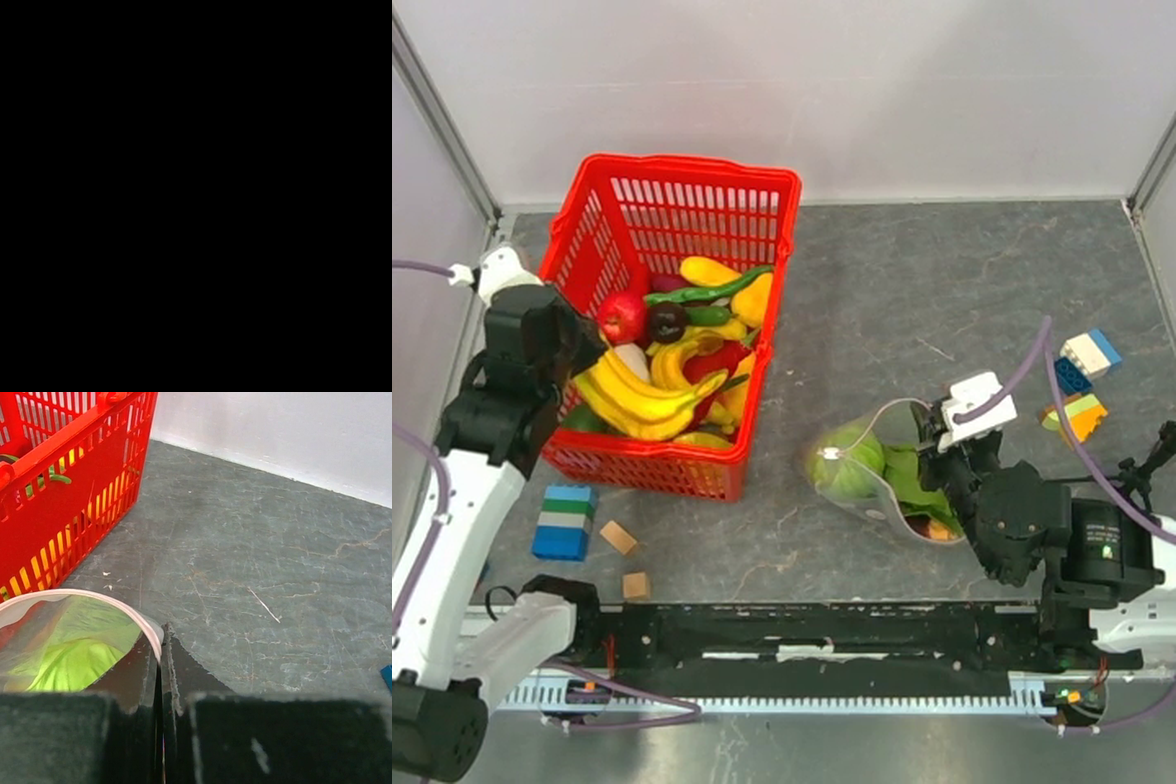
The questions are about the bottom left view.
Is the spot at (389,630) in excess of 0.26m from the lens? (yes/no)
Yes.

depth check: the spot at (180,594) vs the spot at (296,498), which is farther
The spot at (296,498).

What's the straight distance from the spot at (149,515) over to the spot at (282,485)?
0.271m.

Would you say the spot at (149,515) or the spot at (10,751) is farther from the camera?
The spot at (149,515).

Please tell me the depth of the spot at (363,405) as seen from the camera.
0.607m.

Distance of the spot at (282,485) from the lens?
0.694m.

